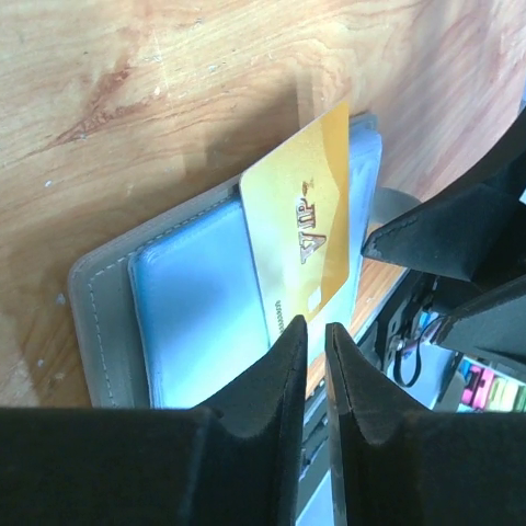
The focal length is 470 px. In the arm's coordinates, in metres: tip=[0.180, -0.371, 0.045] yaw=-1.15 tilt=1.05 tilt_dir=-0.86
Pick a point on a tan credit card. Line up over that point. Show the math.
Tan credit card: pixel (295, 183)
Where the gripper would land: (263, 303)
Error right in the picture ≈ 0.019 m
Error up in the picture ≈ 0.036 m
Picture right, in the arm's axes = (cos(yaw), sin(yaw)) = (cos(-1.15), sin(-1.15)) = (0.408, -0.913)
Picture up, in the arm's axes = (-sin(yaw), cos(yaw)) = (0.913, 0.408)
Move = error right × picture right + error up × picture up = 0.019 × (0.408, -0.913) + 0.036 × (0.913, 0.408) = (0.041, -0.003) m
Target = tip + move = (0.180, -0.371) + (0.041, -0.003) = (0.221, -0.374) m
Length of the move = √(0.041² + (-0.003)²) = 0.041 m
Lined up before moving (within 0.02 m)? 0.041 ≥ 0.02, so no
